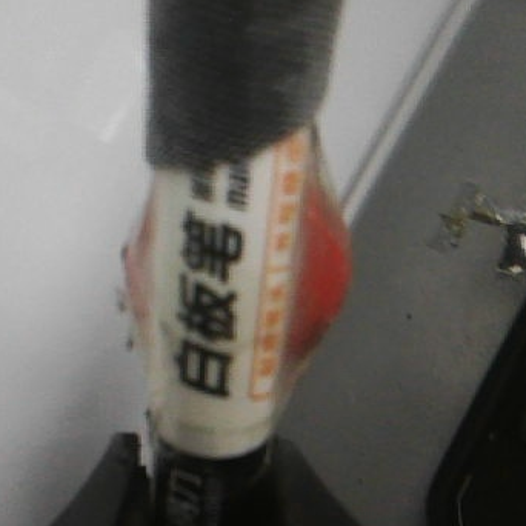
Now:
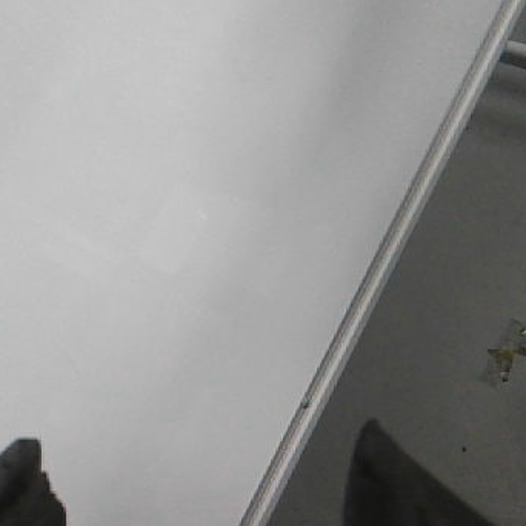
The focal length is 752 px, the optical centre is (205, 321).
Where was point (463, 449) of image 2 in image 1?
[409, 315]
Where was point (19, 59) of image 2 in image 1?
out of view
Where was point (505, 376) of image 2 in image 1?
[455, 241]
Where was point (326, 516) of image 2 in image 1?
hidden
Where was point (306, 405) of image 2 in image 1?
hidden
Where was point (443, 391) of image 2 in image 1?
[393, 256]
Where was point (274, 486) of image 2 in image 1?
hidden
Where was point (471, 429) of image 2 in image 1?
[418, 295]
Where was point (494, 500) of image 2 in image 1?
[436, 365]
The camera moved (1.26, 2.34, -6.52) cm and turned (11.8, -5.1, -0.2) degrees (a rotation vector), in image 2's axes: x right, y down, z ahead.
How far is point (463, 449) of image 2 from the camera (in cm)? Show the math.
In image 1: (409, 315)
Lens distortion: small
With the camera's turn undone = (409, 315) rotated by (-11.8, 5.1, 0.2) degrees = (488, 475)
Parallax in y = 475 − 449 = 26 px
Pixels from centre = 475 − 321 = 154 px
Depth = (focal length × move down − pixels from centre × move ahead) ÷ parallax = (752 × 2.34 − 154 × (-6.52)) ÷ 26 = (1759.68 − (-1004.08)) ÷ 26 = 2763.76 ÷ 26 = 106.3 cm
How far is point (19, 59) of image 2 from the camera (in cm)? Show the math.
In image 1: out of view, so can't triangulate
Depth by eye ≈ 29.2 cm
